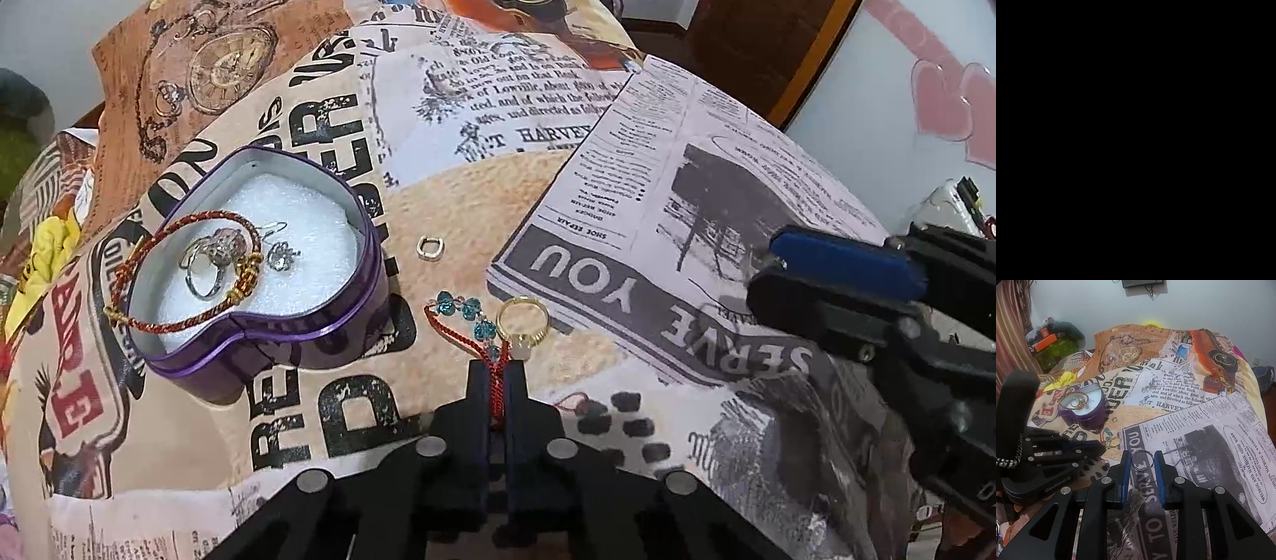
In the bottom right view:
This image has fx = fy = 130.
1. Point (1212, 413) or point (1071, 496): which one is nearer the camera?
1: point (1071, 496)
2: point (1212, 413)
1: point (1071, 496)
2. Point (1180, 343) and point (1076, 316): distance?
1: 102 inches
2: 33 inches
3: 58 inches
4: 19 inches
3: 58 inches
3. Point (1180, 343): less than 40 inches from camera?
1: Yes
2: No
1: Yes
4. Point (1062, 460) nearer to the lens than point (1243, 380)?
1: No
2: Yes
2: Yes
5. Need the farther of point (1119, 490) and point (1076, 316) from the camera.
1: point (1119, 490)
2: point (1076, 316)
2: point (1076, 316)
6. Estimate how far point (1119, 490) lies from point (1071, 496) in the physical scene.
1: 1 inch
2: 2 inches
1: 1 inch
